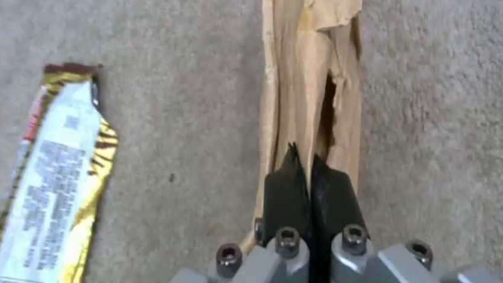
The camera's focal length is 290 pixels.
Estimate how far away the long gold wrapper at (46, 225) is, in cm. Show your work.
True size ≈ 5.5 cm
Opposite edges: (1, 214), (91, 236)
Apparent size = sqrt((91 - 1)^2 + (236 - 214)^2) = 93 px
Distance = focal length * true size / apparent size = 290 * 5.5 / 93 = 17.2 cm
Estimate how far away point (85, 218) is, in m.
0.186
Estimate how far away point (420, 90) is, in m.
0.200
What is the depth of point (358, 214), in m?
0.106
